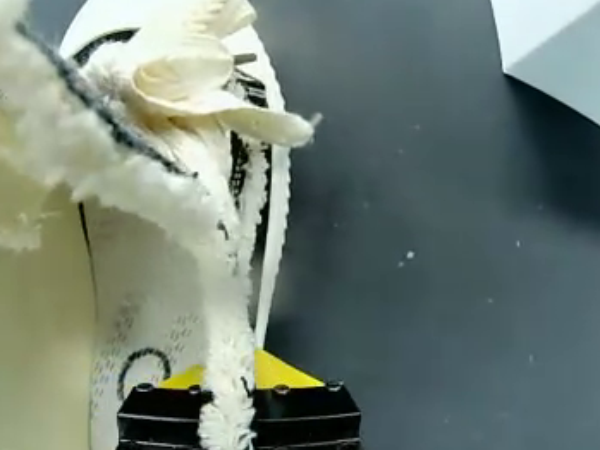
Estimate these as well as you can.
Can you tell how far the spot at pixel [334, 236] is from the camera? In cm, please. 16.2
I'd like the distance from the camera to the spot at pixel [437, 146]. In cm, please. 17.3
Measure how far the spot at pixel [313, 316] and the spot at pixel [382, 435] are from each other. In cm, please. 7.6
